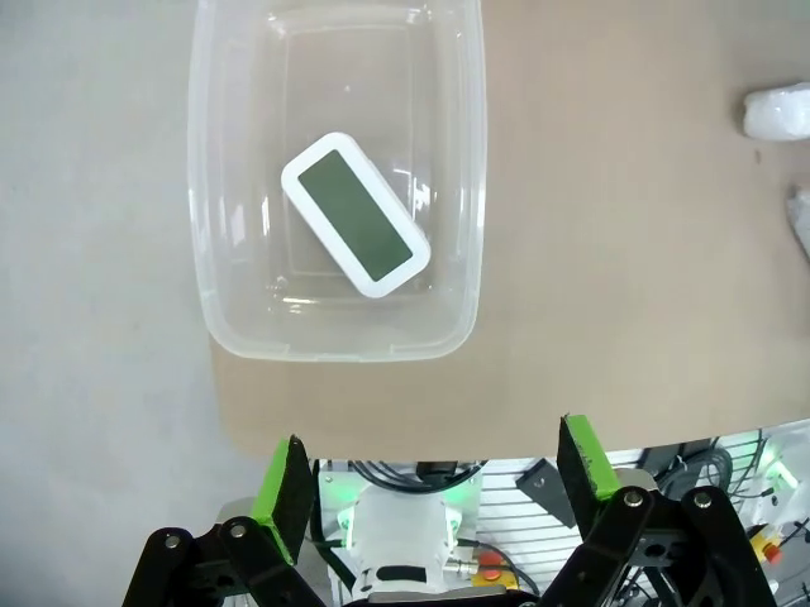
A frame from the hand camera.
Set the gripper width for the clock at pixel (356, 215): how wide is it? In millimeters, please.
72 millimeters.
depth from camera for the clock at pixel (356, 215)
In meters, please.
0.364 meters.
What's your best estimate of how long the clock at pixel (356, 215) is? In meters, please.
0.137 meters.
